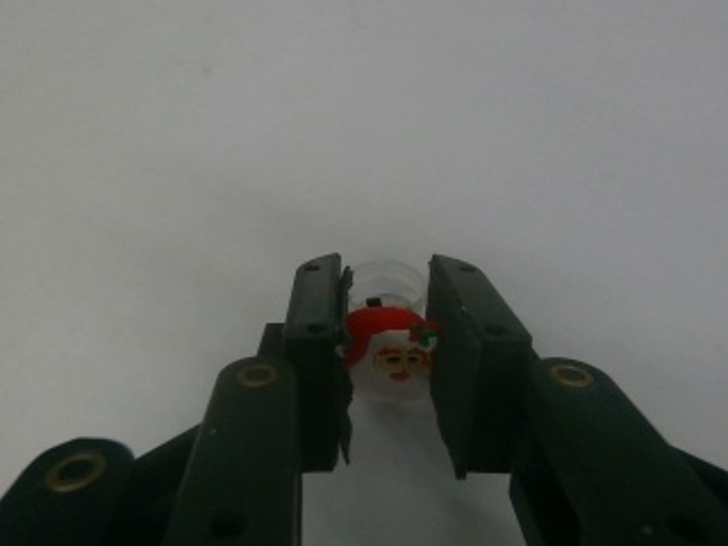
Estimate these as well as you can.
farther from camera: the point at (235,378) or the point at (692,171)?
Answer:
the point at (692,171)
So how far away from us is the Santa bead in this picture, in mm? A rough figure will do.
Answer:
around 87 mm
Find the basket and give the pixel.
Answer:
basket not found
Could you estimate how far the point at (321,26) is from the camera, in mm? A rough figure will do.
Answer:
around 187 mm
